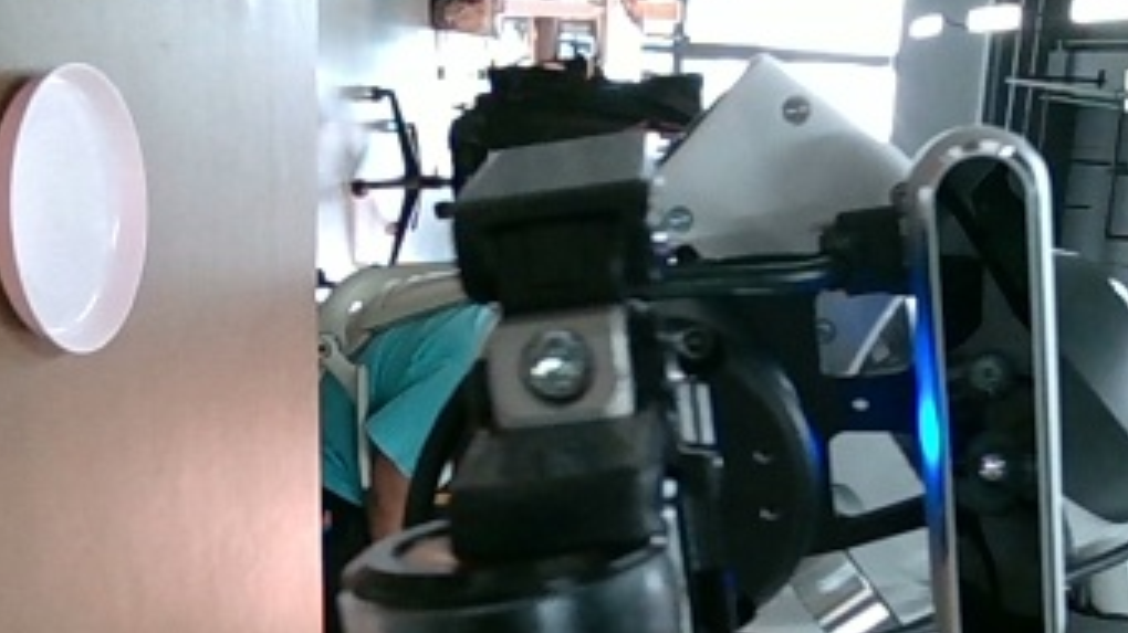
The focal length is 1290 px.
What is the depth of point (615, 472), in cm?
14.9
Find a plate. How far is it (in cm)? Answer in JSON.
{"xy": [64, 164], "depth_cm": 79.7}
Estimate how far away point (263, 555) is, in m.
1.262
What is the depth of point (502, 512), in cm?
14.8
